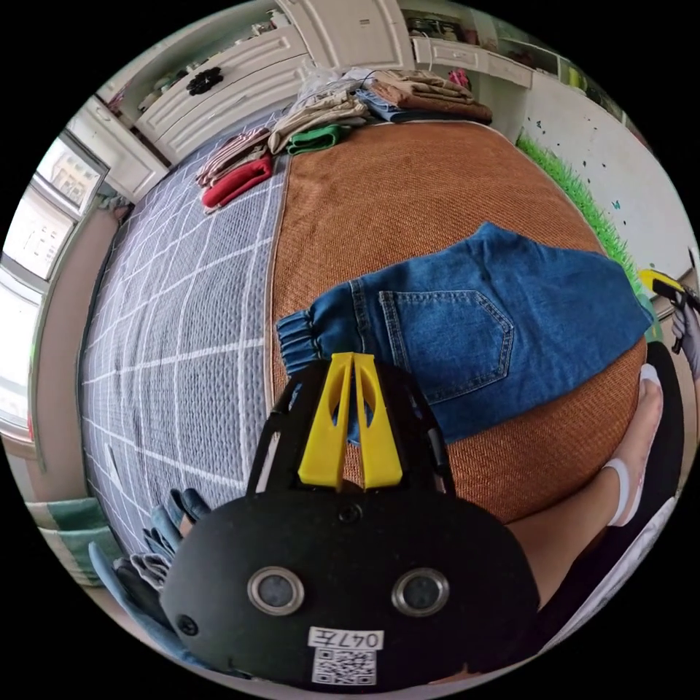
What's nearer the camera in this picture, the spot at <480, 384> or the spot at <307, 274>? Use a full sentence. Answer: Checking the spot at <480, 384> against the spot at <307, 274>, the one with less depth is the spot at <480, 384>.
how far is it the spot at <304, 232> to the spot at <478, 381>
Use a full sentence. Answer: A straight line from the spot at <304, 232> to the spot at <478, 381> would be 37.7 centimeters long.
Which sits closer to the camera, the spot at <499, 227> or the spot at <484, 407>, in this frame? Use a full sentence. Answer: Comparing the spot at <499, 227> and the spot at <484, 407>, the smaller distance from the camera belongs to the spot at <484, 407>.
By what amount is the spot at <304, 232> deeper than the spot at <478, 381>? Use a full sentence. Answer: Relative to the camera, the spot at <304, 232> is deeper than the spot at <478, 381> by 13.7 centimeters.
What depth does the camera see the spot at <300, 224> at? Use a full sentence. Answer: The distance between the lens and the spot at <300, 224> is 35.3 centimeters.
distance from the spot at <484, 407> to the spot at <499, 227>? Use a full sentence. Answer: The direct distance between the spot at <484, 407> and the spot at <499, 227> works out to 31.8 centimeters.
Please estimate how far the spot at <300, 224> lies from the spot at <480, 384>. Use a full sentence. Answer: The distance from the spot at <300, 224> to the spot at <480, 384> is 41.1 centimeters.
